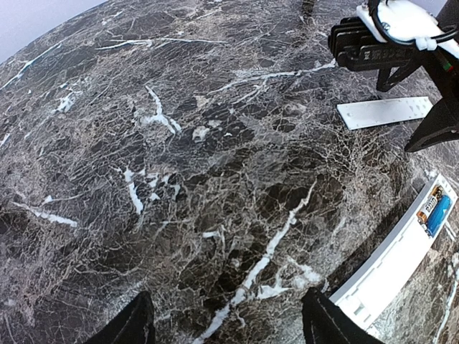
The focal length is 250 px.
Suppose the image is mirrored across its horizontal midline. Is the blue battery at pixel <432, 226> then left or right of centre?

Right.

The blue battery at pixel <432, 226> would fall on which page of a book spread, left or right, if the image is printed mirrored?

Left.

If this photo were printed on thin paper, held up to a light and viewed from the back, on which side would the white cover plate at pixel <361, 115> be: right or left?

Left.

